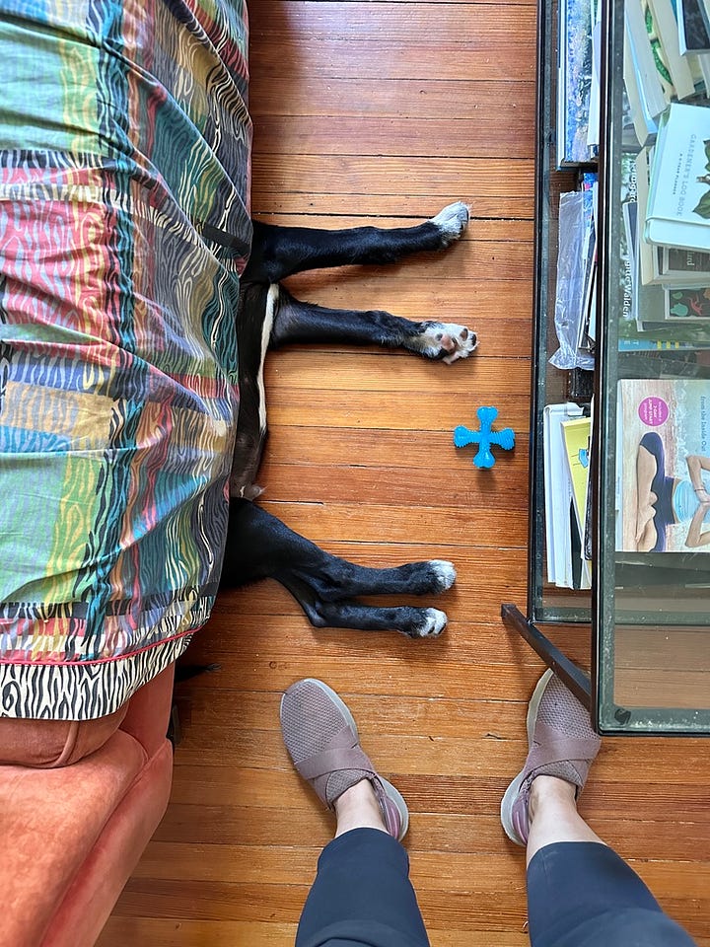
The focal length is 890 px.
What's the as-the-crow-flies distance from the book near <560, 503> to the blue rubber dog toy near <484, 437>?

0.19 meters.

Can you estimate how long the book near <560, 503> is?

0.27 meters.

I'm about to grab the blue rubber dog toy near <484, 437>. How wide is it?

0.10 meters.

